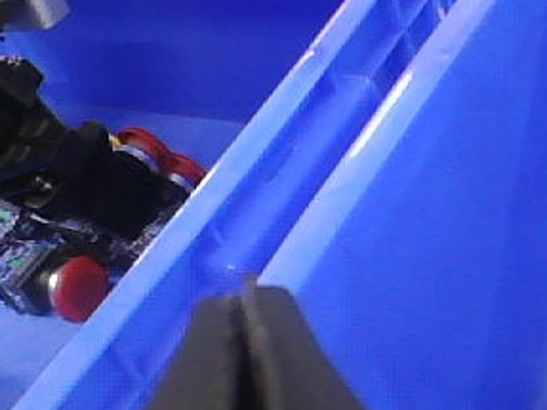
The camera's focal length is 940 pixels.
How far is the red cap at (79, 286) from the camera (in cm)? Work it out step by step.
True size ≈ 3.6 cm
Opposite edges: (57, 309), (101, 265)
Size in the image = √((101 − 57)² + (309 − 265)²) = 62 px
Distance from the camera = focal length × true size / size in the image = 940 × 3.6 / 62 = 54.6 cm
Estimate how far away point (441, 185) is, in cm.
32.5
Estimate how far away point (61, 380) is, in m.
0.281
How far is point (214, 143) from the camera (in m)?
0.634
